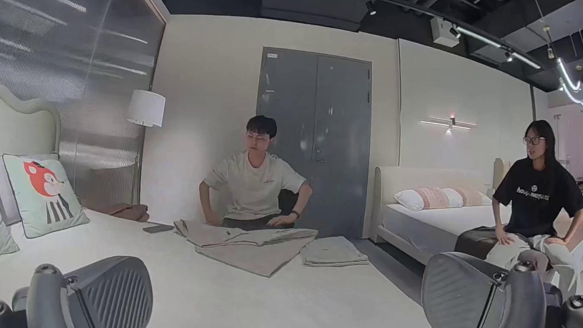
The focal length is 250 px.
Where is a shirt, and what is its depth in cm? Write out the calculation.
Position in the image: (254, 188)
Edge pixels: (225, 215), (276, 156)
Apparent span = √((276 − 225)² + (215 − 156)²) = 78 px
Actual span ≈ 55.2 cm
Depth = focal length × actual span ÷ apparent span = 250 × 55.2 ÷ 78 = 176.9 cm
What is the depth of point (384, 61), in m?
3.154
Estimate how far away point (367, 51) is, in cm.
314.1
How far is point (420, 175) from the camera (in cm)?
283.2
